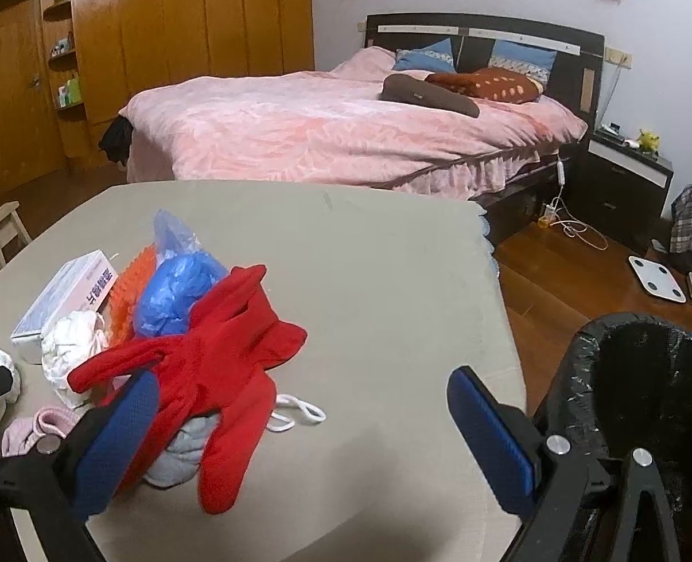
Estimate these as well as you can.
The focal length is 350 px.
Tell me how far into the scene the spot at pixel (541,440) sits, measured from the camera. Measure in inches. About 2.8 inches.
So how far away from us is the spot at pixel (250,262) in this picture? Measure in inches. The camera is 12.1 inches from the spot at pixel (250,262).
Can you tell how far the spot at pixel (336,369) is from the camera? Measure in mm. Its depth is about 217 millimeters.
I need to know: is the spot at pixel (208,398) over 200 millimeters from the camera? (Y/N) N
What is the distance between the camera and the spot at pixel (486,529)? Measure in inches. 5.1 inches or so.
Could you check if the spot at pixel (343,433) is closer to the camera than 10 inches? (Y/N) Y
